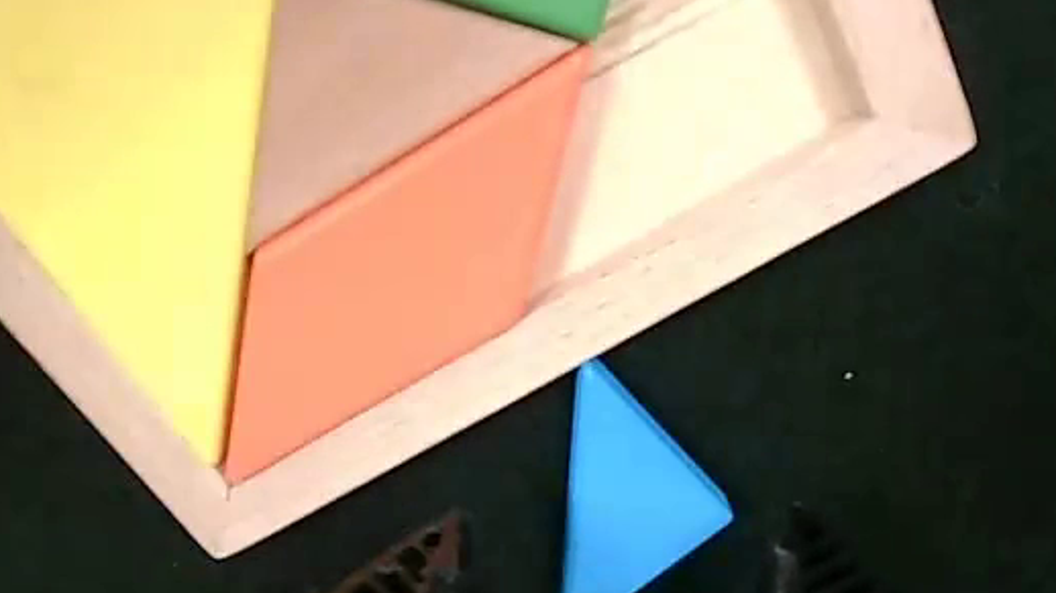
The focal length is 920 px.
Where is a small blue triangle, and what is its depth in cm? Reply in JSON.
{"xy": [643, 506], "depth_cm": 14.4}
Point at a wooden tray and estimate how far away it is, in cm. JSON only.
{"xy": [775, 90], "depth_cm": 12.1}
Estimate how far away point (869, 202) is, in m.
0.124
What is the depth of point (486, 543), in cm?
15.0
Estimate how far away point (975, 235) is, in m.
0.133
